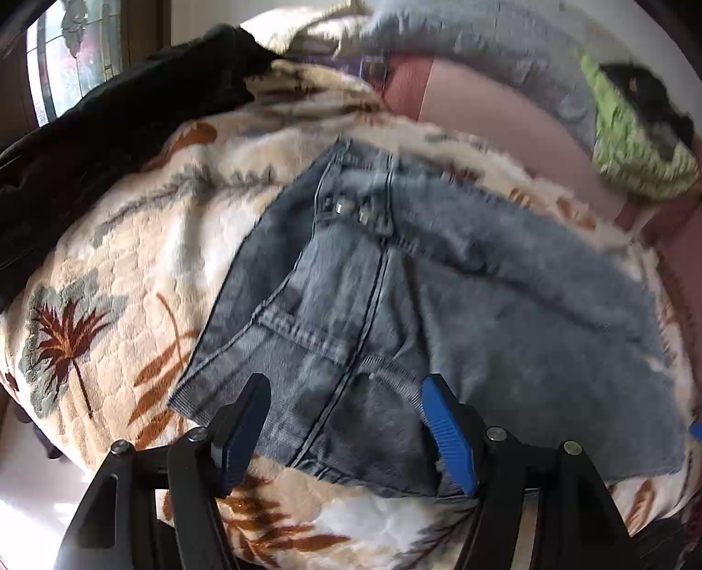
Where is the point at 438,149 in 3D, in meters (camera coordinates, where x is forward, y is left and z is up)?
(0.427, -0.148, 0.232)

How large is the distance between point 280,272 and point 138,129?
0.313 meters

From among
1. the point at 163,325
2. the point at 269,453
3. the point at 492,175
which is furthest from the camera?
the point at 492,175

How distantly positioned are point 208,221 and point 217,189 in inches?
2.09

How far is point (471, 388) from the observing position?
0.146m

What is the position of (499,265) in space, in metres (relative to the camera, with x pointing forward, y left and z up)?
(0.216, -0.126, 0.019)

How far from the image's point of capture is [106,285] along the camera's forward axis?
0.162 meters

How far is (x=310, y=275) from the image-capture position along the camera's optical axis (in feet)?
0.616

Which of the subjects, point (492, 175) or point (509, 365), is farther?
point (492, 175)

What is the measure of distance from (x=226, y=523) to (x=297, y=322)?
0.421 ft

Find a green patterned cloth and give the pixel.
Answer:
(635, 145)

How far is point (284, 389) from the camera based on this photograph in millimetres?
134

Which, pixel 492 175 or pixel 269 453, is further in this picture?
pixel 492 175

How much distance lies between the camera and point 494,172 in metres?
0.416

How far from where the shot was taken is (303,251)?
0.201 m

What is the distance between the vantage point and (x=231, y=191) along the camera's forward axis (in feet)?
0.831

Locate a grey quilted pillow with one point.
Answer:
(484, 49)

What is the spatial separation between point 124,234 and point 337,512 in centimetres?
27.7

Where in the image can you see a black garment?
(106, 141)

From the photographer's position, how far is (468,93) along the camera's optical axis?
1.575 ft

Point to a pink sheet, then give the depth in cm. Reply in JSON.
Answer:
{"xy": [506, 113], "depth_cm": 48.1}

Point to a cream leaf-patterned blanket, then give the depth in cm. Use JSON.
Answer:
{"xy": [130, 265], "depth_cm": 17.8}
